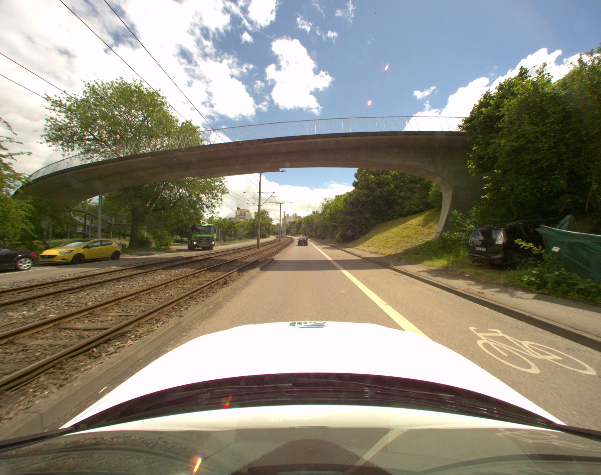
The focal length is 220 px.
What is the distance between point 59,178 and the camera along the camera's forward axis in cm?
1813

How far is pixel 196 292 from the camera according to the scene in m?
6.60

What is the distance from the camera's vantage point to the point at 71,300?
18.2 feet

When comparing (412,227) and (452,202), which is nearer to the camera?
(452,202)

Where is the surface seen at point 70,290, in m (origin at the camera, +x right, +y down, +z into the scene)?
(-6.74, 1.54, 6.47)

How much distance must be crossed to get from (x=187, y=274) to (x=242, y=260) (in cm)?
649

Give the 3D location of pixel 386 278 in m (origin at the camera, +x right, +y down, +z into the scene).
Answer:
(3.04, 1.54, 8.34)

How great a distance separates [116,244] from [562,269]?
21.9 m

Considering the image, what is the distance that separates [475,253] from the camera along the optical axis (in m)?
8.64

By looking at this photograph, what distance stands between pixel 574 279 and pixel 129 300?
1049cm

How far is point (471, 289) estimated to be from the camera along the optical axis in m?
5.95

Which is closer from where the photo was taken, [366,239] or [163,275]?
[163,275]

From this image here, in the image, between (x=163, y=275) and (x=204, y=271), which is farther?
(x=204, y=271)

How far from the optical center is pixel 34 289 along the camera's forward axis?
6779mm

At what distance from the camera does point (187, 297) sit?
19.6 ft

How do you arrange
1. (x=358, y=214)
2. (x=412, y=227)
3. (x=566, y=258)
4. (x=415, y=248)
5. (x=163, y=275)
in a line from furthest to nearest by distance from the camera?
(x=358, y=214) → (x=412, y=227) → (x=415, y=248) → (x=163, y=275) → (x=566, y=258)

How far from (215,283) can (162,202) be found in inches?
852

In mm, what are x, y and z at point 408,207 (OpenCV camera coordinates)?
(13110, -3572, 28339)

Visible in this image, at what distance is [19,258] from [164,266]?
230 inches

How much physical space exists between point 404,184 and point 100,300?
3815cm

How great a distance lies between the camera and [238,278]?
858 cm

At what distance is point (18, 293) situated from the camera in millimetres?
6506

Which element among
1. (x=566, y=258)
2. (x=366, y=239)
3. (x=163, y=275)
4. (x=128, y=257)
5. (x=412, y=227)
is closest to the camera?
(x=566, y=258)
